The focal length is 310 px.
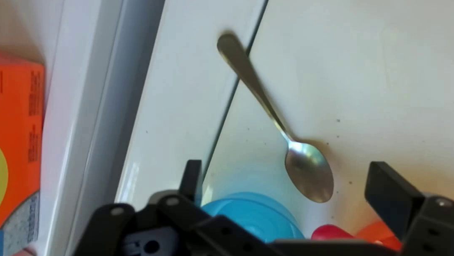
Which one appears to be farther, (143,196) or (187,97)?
(143,196)

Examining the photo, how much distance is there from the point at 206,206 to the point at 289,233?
0.072 m

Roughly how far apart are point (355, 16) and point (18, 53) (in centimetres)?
33.6

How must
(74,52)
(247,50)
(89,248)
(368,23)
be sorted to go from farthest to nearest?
(74,52)
(247,50)
(368,23)
(89,248)

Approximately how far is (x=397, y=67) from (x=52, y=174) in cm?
35.1

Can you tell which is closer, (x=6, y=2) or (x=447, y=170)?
(x=447, y=170)

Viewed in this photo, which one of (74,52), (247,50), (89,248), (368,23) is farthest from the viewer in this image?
(74,52)

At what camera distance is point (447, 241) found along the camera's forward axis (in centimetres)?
8.6

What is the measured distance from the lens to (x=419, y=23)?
229mm

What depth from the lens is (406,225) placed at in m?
0.126

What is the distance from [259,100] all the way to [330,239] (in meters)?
0.180

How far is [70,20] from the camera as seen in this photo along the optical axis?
0.986 ft

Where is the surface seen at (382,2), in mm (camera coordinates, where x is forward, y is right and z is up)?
(234, 116, 93)

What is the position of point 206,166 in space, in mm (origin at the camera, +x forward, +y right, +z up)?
(300, -21, -38)

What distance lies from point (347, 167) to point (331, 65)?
86 millimetres

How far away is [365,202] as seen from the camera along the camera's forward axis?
0.264m

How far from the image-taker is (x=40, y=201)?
345 mm

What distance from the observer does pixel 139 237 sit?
4.27 inches

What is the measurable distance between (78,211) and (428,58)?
0.401 meters

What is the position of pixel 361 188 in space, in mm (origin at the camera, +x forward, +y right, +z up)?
(263, 115, -52)

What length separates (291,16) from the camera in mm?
253

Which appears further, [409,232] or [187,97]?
[187,97]

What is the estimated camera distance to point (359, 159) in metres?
0.259
